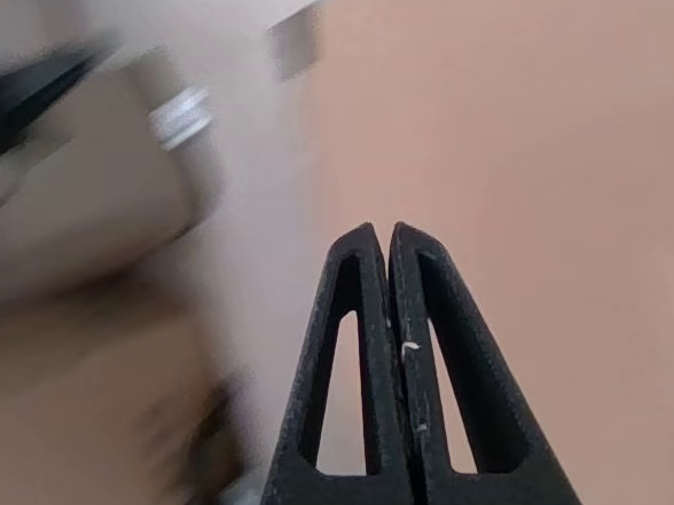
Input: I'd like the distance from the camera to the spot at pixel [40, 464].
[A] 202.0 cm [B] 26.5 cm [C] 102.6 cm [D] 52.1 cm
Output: [C]
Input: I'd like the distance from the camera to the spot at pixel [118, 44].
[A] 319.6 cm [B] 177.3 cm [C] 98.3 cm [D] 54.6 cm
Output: [C]
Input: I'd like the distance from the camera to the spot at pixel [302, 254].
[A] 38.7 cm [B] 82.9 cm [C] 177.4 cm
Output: [B]
